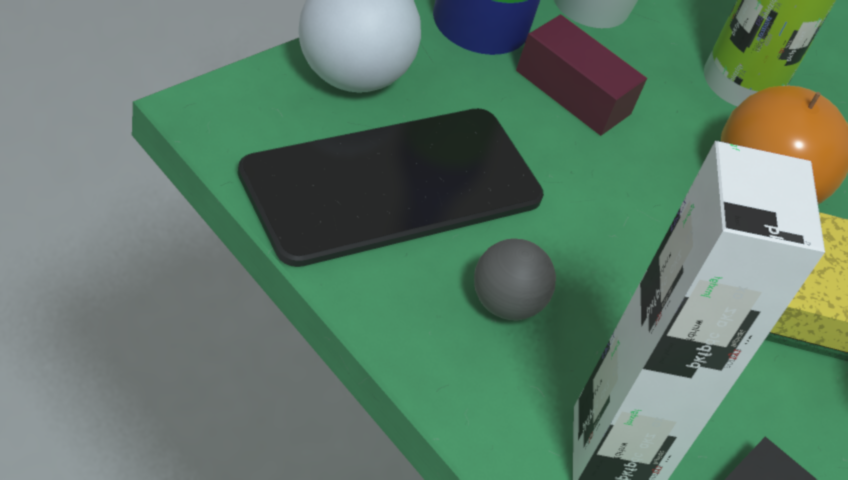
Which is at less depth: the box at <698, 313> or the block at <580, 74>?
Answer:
The box.
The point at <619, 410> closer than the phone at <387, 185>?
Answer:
Yes.
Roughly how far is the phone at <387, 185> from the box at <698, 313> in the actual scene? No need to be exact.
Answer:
About 0.23 m.
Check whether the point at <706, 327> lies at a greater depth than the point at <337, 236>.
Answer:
No.
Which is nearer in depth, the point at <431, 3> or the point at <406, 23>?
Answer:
The point at <406, 23>.
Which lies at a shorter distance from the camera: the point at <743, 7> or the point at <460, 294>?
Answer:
The point at <460, 294>.
